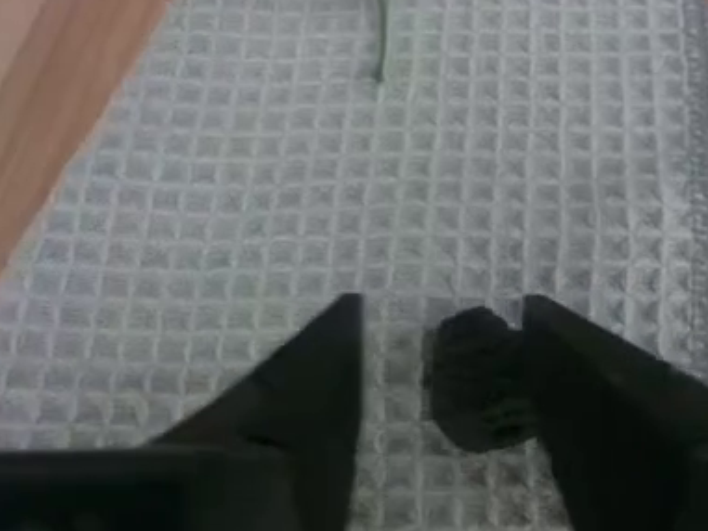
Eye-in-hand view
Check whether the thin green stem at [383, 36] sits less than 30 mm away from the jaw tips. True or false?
False
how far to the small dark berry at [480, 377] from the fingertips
The gap between the jaw tips and the small dark berry at [480, 377] is about 1.1 cm.
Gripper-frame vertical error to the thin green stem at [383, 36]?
The TCP, moving up or down in the end effector's frame to center on the thin green stem at [383, 36], needs to go 4.5 cm up.
